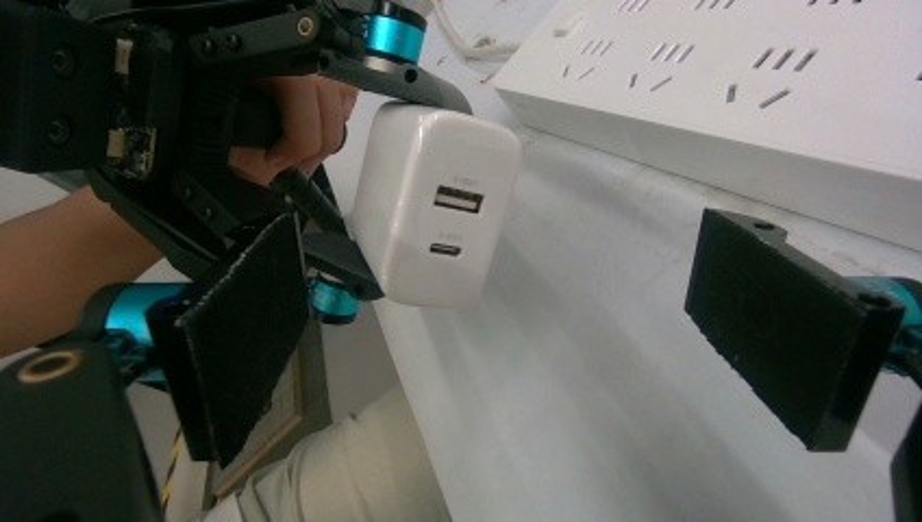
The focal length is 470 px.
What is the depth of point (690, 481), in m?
0.123
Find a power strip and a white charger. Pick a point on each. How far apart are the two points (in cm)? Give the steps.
Power strip: at (753, 94), depth ≈ 13.9 cm
White charger: at (442, 157), depth ≈ 10.6 cm
Difference in the image plane ≈ 9.5 cm
Depth difference = 13.9 − 10.6 = 3.3 cm
Distance = √(difference in the image plane² + depth difference²) = √(9.5² + 3.3²) = 10.1 cm
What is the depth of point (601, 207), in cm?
19.6
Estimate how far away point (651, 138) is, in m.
0.169
